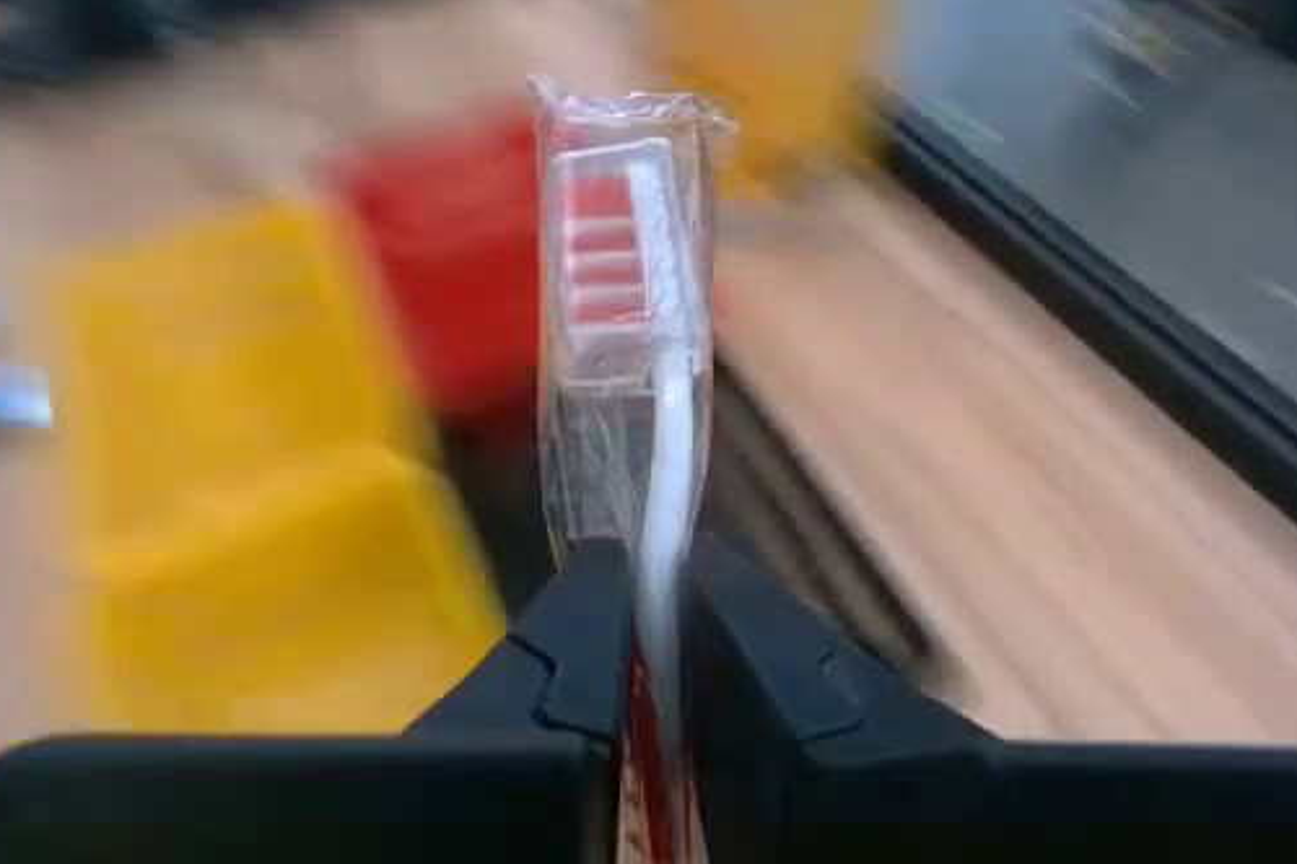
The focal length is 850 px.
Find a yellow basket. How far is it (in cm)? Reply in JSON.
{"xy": [291, 613], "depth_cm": 28.6}
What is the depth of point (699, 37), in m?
0.36
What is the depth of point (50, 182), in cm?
48.5
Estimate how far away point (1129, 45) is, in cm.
206.9
